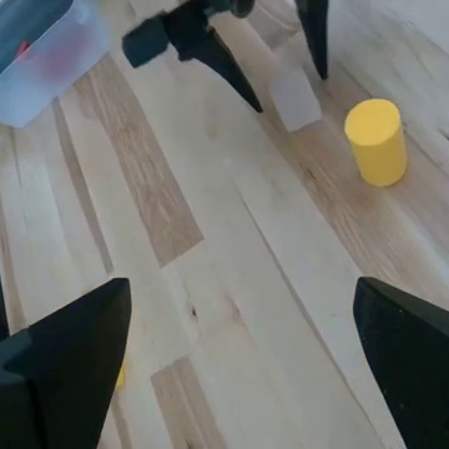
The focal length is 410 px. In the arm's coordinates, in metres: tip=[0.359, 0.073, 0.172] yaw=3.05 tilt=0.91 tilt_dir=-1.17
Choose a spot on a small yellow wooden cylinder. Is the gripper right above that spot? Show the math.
Small yellow wooden cylinder: pixel (373, 126)
Where the gripper would land: (373, 354)
Offset right in the image ≈ 0.031 m
Offset up in the image ≈ 0.115 m
Image right, in the arm's axes = (cos(yaw), sin(yaw)) = (cos(3.05), sin(3.05)) = (-0.996, 0.091)
Image up, in the arm's axes = (-sin(yaw), cos(yaw)) = (-0.091, -0.996)
Move = offset right · image right + offset up · image up = 0.031 · (-0.996, 0.091) + 0.115 · (-0.091, -0.996) = (-0.041, -0.112) m
Target = tip + move = (0.359, 0.073) + (-0.041, -0.112) = (0.318, -0.039) m
Length of the move = √((-0.041)² + (-0.112)²) = 0.119 m
Lined up (within 0.02 m)? 0.119 ≥ 0.02, so no
